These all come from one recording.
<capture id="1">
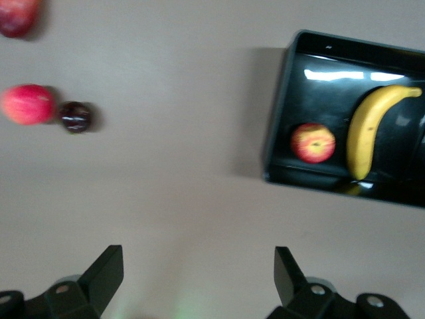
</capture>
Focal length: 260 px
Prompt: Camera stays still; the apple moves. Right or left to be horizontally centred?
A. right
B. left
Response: B. left

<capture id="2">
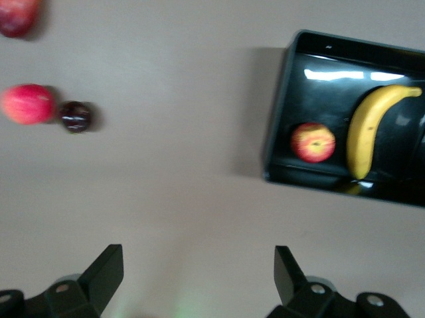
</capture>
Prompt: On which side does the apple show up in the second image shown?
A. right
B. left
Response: A. right

